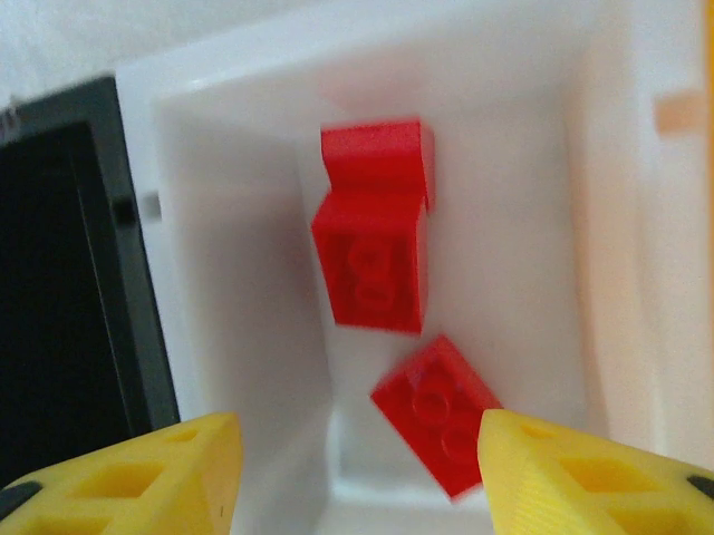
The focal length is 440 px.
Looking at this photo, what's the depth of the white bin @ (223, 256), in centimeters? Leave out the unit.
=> 12.8
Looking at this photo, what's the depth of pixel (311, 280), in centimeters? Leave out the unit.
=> 18.2
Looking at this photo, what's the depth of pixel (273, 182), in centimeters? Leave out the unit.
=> 16.1
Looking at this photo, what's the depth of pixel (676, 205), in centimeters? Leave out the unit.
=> 8.2
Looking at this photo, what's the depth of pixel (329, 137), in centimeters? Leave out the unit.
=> 13.6
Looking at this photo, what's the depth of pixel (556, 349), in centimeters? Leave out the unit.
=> 15.9
